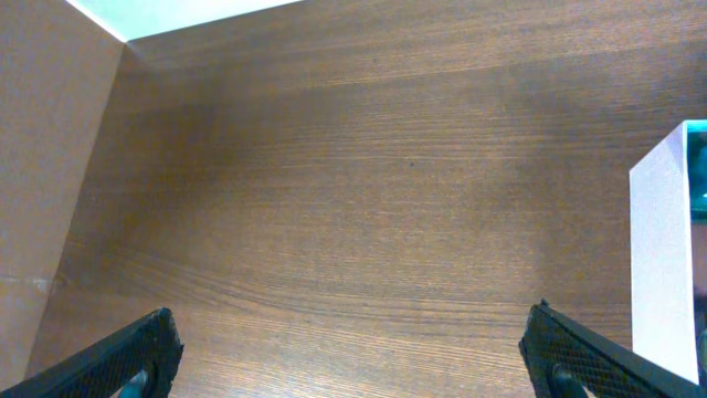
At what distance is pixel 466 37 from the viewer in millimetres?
397

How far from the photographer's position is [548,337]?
84mm

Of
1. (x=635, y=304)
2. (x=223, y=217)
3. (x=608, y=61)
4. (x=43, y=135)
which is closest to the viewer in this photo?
(x=635, y=304)

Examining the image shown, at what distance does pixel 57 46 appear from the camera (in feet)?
1.763

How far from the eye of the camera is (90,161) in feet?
1.884

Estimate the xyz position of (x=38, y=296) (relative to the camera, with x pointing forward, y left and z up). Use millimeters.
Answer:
(522, 465, -142)

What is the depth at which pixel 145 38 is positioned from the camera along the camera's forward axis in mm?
616

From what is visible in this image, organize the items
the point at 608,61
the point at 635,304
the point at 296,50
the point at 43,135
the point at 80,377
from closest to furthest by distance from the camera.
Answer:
1. the point at 80,377
2. the point at 635,304
3. the point at 608,61
4. the point at 296,50
5. the point at 43,135

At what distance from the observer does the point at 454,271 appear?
33.3cm

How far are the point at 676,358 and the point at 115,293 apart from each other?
580mm

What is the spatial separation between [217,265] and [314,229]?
0.437ft

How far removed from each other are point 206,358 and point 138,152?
0.327m

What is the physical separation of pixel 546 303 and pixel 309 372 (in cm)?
22.9

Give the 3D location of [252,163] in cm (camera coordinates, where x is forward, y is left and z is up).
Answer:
(45.3, 12.9, 4.7)

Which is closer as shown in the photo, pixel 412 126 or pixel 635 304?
pixel 635 304

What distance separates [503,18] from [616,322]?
318mm

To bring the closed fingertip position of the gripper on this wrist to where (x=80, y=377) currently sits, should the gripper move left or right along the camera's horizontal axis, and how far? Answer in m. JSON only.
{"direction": "left", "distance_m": 0.047}

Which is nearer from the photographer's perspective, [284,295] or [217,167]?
[284,295]

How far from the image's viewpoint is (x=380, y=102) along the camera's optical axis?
0.413 m

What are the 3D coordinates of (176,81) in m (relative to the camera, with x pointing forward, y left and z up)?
(0.553, 0.277, 0.184)

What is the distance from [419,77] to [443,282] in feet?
0.741

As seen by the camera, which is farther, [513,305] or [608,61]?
[608,61]

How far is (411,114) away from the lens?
0.394 m

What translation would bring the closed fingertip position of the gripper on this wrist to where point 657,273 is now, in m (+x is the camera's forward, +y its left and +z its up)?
(0.148, -0.209, -0.017)

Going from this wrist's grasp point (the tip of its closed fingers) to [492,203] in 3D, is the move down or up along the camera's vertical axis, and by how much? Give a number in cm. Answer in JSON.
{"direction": "up", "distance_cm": 3.0}

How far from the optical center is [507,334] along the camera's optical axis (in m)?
0.304

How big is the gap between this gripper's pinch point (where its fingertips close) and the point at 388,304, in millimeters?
262
